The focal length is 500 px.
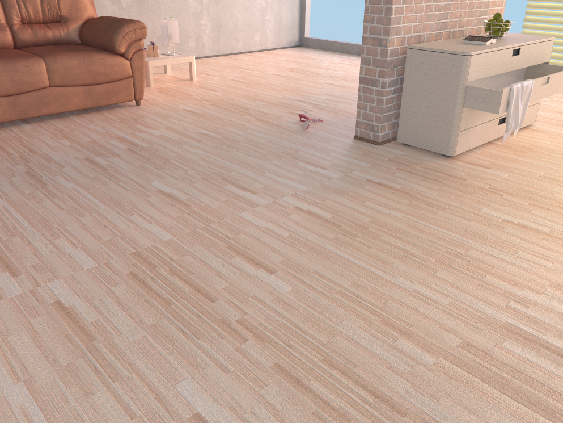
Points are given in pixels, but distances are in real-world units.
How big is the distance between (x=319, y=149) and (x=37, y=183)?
5.31 ft

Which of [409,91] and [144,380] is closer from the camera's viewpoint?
[144,380]

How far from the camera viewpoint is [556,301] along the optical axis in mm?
1713

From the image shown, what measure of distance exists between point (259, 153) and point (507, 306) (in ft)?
5.80

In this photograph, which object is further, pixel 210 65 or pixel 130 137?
pixel 210 65

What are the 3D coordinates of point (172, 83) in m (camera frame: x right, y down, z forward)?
(-1.07, -1.25, 4.91)

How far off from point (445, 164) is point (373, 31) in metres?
0.90

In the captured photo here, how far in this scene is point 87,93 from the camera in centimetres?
376

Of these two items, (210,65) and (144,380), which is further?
(210,65)

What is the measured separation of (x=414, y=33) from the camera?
3.10 meters

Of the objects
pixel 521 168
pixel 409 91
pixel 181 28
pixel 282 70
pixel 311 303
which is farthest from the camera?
pixel 181 28

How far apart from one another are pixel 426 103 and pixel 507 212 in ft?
3.12

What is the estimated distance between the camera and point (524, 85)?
2802mm

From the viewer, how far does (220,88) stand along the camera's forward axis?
15.5ft

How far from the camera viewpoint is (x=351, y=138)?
3.35m

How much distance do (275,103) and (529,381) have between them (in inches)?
128

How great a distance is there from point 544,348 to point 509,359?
0.43 ft

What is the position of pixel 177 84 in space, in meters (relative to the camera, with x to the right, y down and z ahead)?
(-1.01, -1.23, 4.87)

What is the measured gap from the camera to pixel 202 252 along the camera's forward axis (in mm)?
1983

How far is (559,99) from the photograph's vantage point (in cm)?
447

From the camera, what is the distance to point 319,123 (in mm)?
3678

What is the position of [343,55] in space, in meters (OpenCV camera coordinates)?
(0.82, -2.07, 6.68)

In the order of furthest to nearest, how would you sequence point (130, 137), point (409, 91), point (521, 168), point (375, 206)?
1. point (130, 137)
2. point (409, 91)
3. point (521, 168)
4. point (375, 206)
